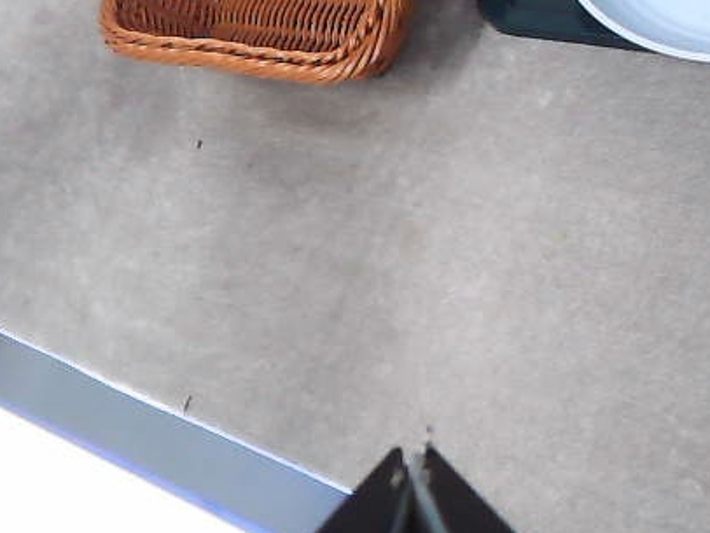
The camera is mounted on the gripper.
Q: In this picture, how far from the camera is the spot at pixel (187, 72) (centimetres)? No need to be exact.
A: 51 centimetres
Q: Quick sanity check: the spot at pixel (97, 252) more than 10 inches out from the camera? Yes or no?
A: Yes
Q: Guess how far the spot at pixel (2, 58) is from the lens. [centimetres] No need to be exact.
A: 61 centimetres
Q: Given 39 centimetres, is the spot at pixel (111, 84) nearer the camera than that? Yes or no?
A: No
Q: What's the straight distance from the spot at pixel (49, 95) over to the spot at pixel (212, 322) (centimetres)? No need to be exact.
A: 23 centimetres
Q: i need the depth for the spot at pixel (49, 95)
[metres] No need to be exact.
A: 0.57 metres
